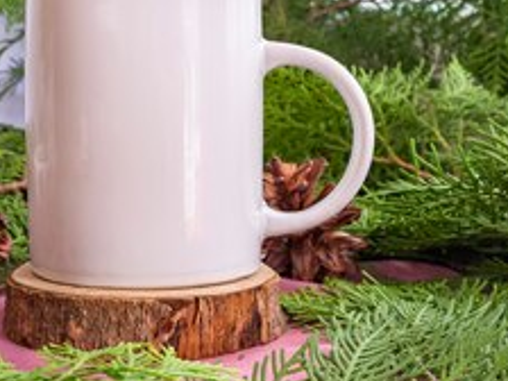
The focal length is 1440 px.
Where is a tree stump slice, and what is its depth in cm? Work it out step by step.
Position in the image: (146, 314)
Edge pixels: (5, 314), (284, 318)
Span in pixels = sqrt((284 - 5)^2 + (318 - 314)^2) = 279 px
Actual span ≈ 9.1 cm
Depth = focal length * actual span / span in pixels = 1440 * 9.1 / 279 = 47.0 cm
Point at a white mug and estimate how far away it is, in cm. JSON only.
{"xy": [157, 134], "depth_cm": 47.7}
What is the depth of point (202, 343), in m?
0.468
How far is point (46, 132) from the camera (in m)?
0.492
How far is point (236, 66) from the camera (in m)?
0.493
